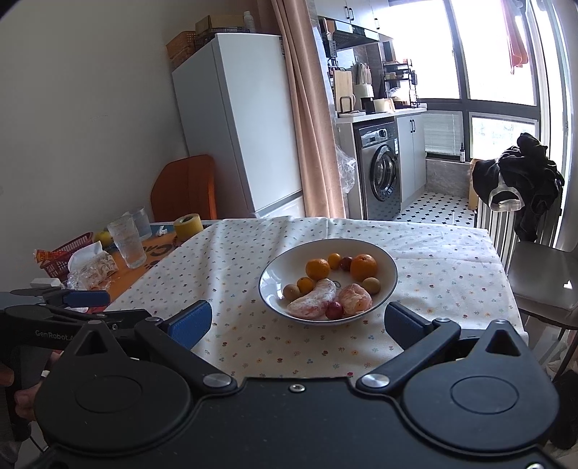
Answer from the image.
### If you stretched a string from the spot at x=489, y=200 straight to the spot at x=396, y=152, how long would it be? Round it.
About 118cm.

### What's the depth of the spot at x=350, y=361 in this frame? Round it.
About 29cm.

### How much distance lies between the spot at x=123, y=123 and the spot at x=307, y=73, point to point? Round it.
About 100cm.

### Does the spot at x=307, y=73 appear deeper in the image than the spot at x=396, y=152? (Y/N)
N.

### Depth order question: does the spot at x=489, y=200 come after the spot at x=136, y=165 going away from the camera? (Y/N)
N.

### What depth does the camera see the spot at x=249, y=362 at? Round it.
About 31cm.

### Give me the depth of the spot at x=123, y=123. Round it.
About 112cm.

